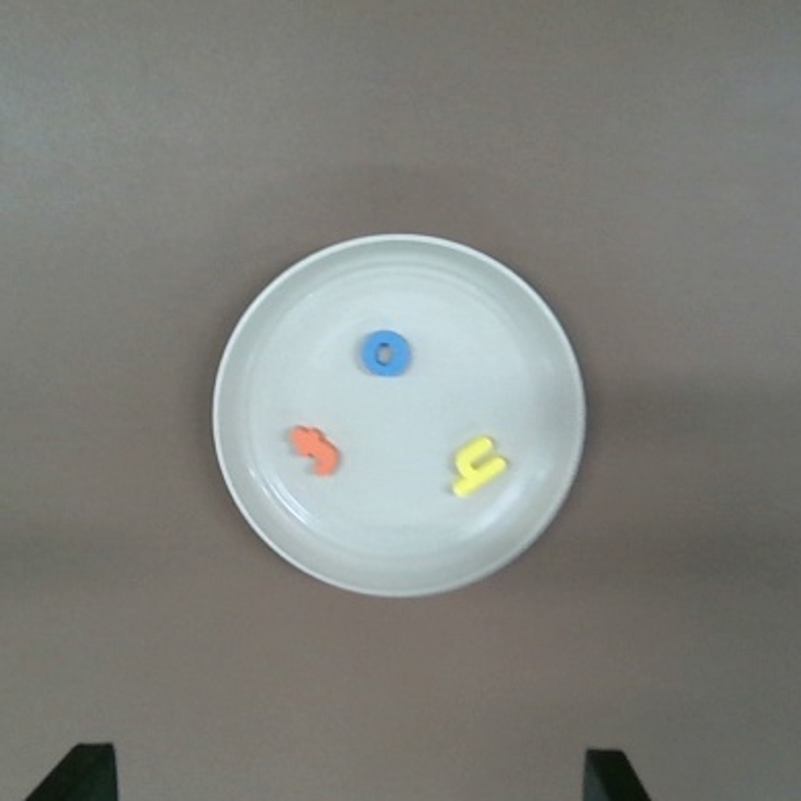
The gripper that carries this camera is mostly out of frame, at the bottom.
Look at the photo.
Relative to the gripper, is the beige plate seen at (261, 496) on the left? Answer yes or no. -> yes
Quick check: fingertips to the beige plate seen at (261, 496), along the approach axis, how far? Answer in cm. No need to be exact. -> 29 cm
